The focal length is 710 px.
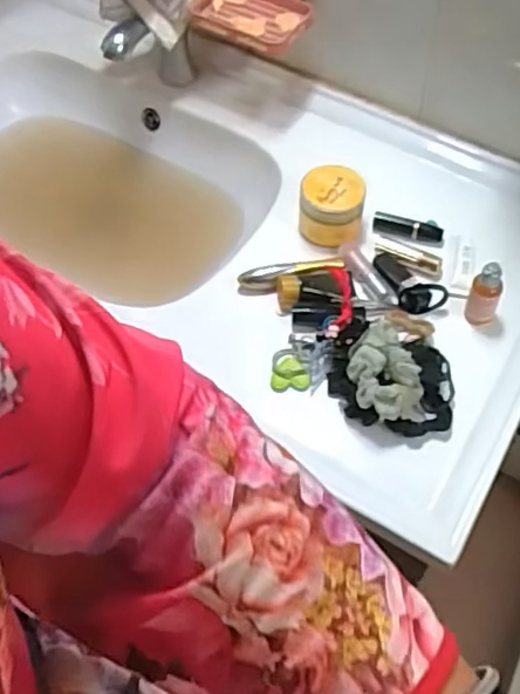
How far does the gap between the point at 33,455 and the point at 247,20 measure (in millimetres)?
685

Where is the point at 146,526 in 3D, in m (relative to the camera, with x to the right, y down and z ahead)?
(-0.040, 0.064, 0.267)

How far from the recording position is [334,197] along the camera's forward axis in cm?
71.1

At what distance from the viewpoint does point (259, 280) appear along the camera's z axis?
2.356ft

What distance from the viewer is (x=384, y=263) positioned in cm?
73.0

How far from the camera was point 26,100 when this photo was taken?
0.949 m

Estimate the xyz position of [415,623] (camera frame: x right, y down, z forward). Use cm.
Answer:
(5.8, 10.2, 26.7)

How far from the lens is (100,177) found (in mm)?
970

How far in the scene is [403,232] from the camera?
747mm

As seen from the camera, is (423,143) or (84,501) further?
(423,143)

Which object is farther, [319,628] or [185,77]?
[185,77]

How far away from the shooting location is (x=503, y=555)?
1.270 m

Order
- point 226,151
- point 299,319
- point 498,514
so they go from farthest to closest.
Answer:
point 498,514
point 226,151
point 299,319

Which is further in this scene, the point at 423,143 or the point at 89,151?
the point at 89,151

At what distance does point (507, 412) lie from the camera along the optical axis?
62.5 cm

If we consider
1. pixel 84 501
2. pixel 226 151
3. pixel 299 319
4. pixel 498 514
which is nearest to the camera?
pixel 84 501

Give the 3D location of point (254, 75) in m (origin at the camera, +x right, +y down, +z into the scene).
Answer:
(-0.007, -0.352, 0.894)

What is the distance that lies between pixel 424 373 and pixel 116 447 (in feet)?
1.443

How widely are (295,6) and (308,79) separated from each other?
100 millimetres

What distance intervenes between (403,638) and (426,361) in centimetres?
40.5

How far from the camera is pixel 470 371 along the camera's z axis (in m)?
0.674

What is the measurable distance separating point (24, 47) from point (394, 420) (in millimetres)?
703

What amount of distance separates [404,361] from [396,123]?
1.118ft
